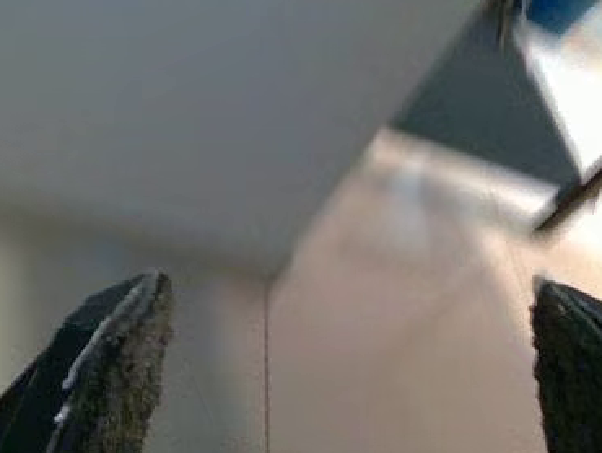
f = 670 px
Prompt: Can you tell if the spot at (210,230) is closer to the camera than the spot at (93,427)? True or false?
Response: False

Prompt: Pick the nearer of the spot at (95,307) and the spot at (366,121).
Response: The spot at (95,307) is closest.

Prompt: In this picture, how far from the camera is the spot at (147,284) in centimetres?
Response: 10.8 centimeters, roughly.

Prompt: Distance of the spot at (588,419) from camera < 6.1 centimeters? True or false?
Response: False

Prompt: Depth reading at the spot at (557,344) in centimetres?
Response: It's about 10.4 centimeters away.

